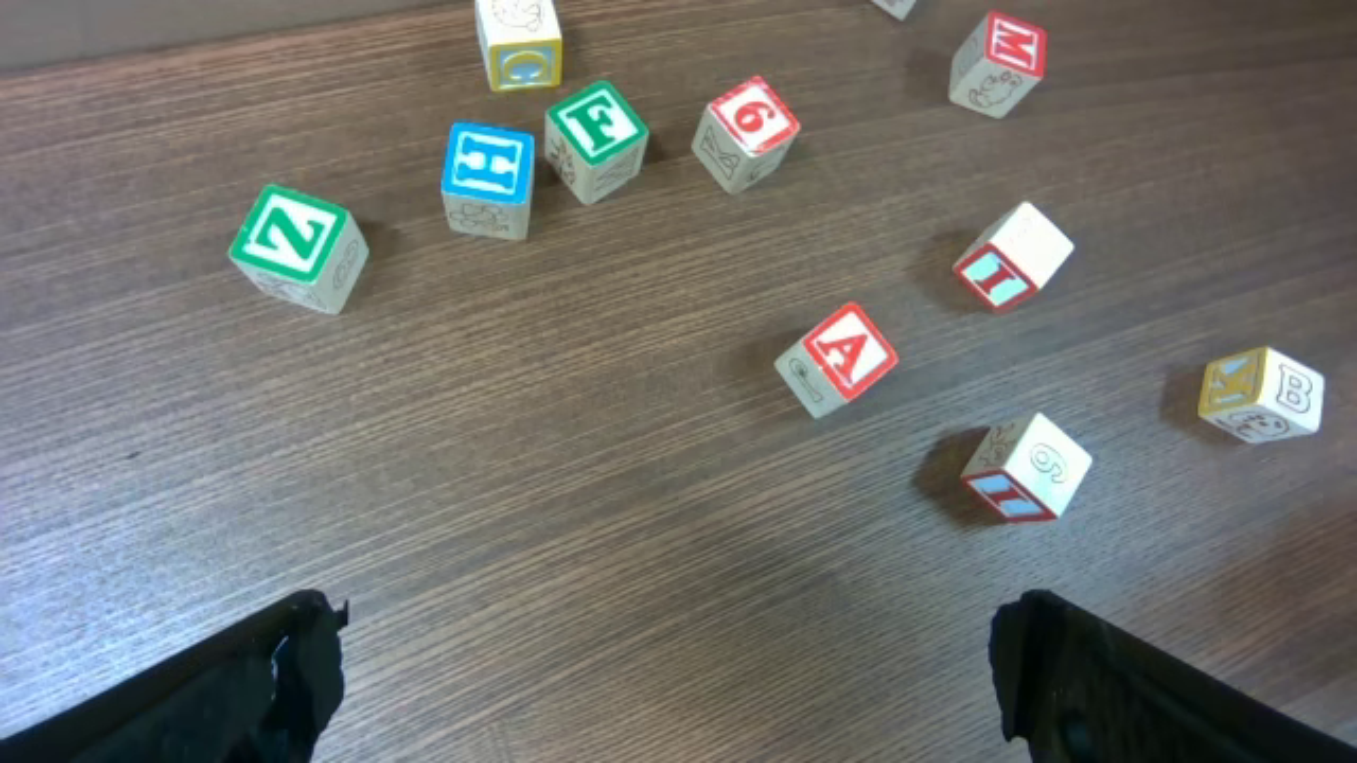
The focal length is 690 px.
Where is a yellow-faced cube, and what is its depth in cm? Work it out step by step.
Pixel: (531, 43)
Endpoints: (482, 45), (560, 45)
Size in the image = 560 − 482 = 78 px
True size ≈ 3.0 cm
Distance from the camera = focal length × true size / size in the image = 690 × 3.0 / 78 = 26.5 cm
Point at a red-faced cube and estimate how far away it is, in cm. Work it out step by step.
Pixel: (840, 357)
Endpoints: (795, 394), (877, 330)
Size in the image = √((877 − 795)² + (394 − 330)²) = 104 px
True size ≈ 4.0 cm
Distance from the camera = focal length × true size / size in the image = 690 × 4.0 / 104 = 26.5 cm
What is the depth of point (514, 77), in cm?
28.2
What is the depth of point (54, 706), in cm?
20.5
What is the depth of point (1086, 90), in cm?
35.8
